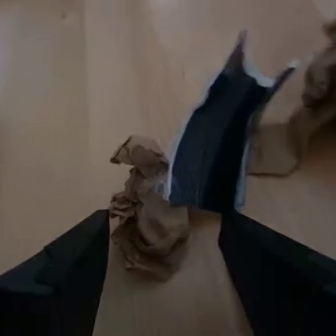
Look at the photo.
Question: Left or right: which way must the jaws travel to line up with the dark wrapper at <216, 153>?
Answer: Right

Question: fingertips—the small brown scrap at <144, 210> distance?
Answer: 0.012 m

